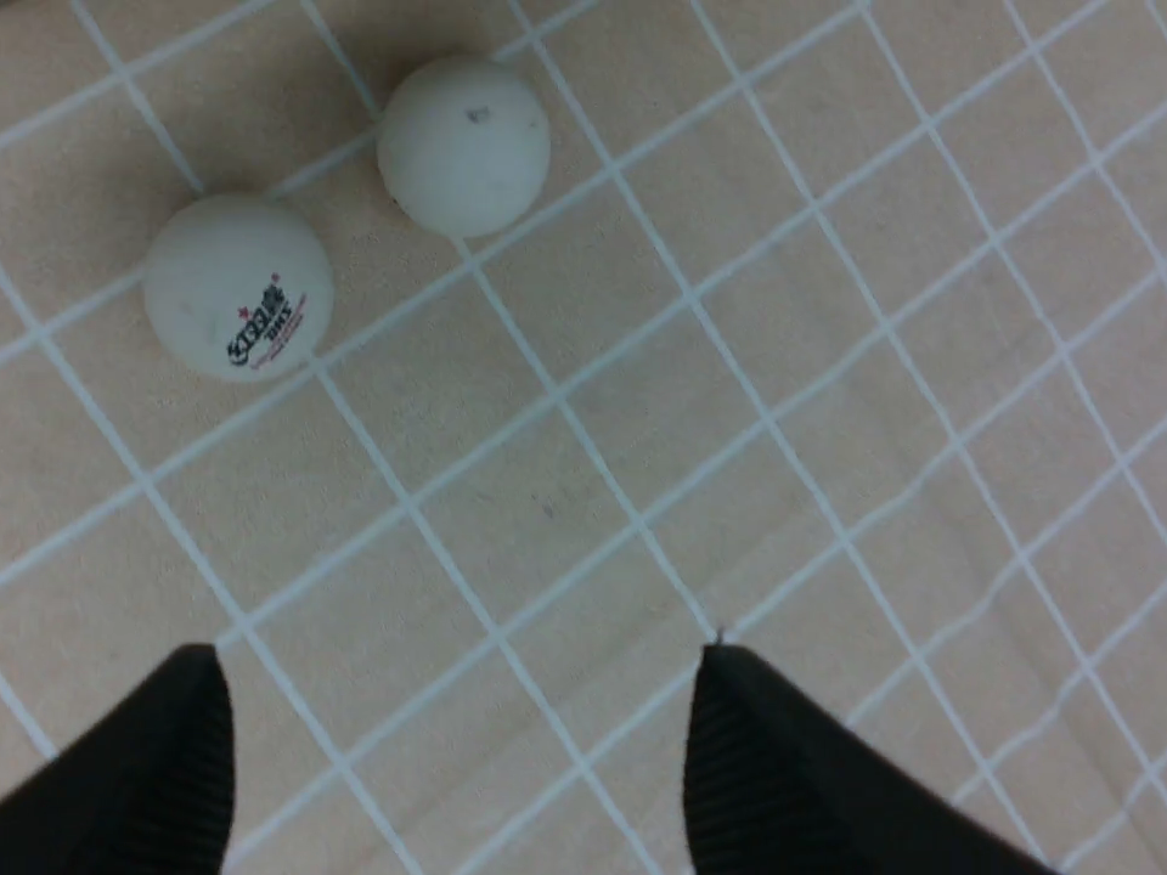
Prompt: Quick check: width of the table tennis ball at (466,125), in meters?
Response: 0.039 meters

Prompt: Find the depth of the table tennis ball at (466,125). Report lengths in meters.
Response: 0.236 meters

